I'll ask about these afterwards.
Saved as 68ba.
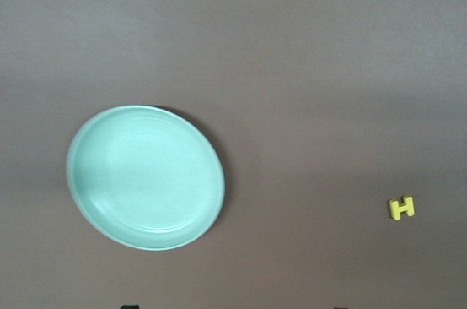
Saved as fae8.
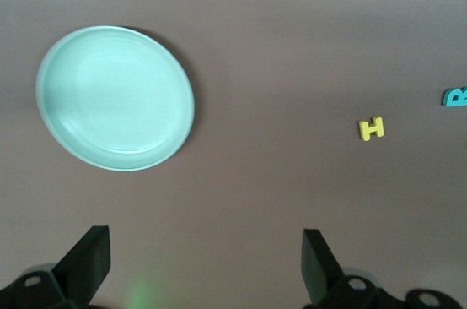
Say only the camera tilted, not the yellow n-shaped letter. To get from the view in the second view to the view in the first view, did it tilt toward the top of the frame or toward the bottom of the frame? toward the top of the frame
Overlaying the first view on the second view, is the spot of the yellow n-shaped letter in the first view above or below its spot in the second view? below
